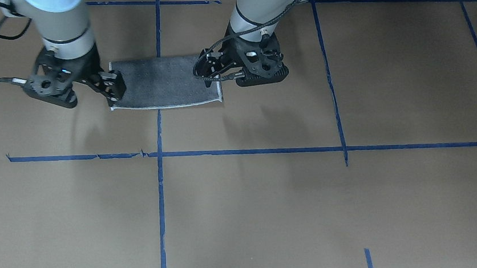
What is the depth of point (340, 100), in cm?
90.6
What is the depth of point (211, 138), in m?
0.853
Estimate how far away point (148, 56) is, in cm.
92.5
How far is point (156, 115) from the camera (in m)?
0.873
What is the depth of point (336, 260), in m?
0.758
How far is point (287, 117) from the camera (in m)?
0.881
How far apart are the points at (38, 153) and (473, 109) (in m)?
0.981
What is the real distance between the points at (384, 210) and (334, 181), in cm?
11.5
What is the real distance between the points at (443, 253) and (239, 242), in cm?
40.4
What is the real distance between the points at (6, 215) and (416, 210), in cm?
82.5
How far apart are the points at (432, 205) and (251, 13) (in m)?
0.579
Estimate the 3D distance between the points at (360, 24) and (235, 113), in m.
0.422
